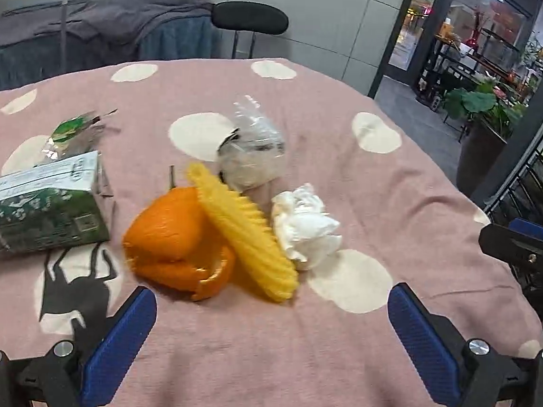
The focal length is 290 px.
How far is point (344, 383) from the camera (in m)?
0.136
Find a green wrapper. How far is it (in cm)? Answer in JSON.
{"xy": [71, 134], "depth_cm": 20.7}
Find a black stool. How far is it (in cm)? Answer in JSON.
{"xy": [250, 16], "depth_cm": 100.1}
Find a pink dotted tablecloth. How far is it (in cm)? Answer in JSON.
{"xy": [253, 384], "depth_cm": 12.9}
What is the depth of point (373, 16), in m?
1.000
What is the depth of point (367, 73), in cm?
118.3
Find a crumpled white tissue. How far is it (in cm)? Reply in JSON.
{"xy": [306, 226], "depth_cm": 20.4}
